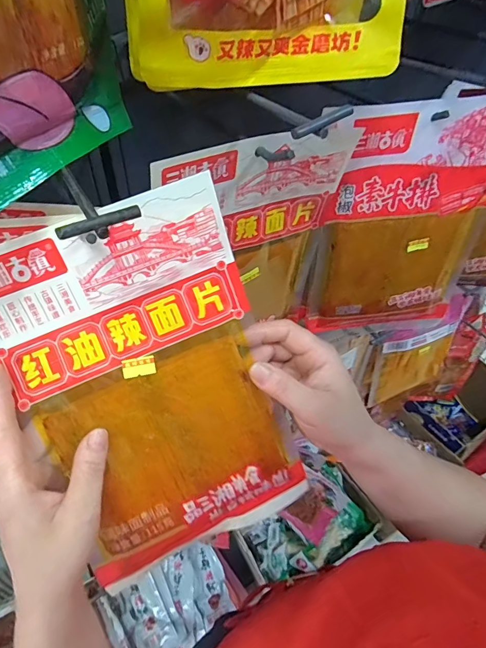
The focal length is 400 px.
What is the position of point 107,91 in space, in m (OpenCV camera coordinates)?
(-0.091, -0.156, 0.251)

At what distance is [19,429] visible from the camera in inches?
9.79

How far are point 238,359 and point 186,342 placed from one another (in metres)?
0.041

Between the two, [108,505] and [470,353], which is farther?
[470,353]

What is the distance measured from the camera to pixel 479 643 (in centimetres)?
22.8

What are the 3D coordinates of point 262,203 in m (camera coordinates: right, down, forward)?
(0.015, -0.105, 0.340)

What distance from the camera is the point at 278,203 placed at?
350 millimetres

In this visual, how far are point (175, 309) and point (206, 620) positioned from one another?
34.51 inches

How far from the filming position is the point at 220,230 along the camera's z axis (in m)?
0.266

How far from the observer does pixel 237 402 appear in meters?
0.297

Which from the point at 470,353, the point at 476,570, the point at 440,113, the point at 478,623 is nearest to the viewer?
the point at 478,623

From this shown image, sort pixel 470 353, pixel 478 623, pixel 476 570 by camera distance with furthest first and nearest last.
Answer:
pixel 470 353 > pixel 476 570 > pixel 478 623

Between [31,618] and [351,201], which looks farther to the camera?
[351,201]

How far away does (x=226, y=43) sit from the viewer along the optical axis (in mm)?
238

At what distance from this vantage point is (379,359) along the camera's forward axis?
0.708 meters

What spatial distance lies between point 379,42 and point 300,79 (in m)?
0.054

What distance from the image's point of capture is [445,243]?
1.418 ft

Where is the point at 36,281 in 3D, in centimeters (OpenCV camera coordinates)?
(-13.4, -2.8, 24.7)

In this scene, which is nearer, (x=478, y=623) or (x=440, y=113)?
(x=478, y=623)

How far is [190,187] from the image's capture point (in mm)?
248

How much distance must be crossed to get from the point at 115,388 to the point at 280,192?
0.686ft

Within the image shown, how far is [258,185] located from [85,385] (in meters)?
0.204

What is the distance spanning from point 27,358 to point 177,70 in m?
0.212
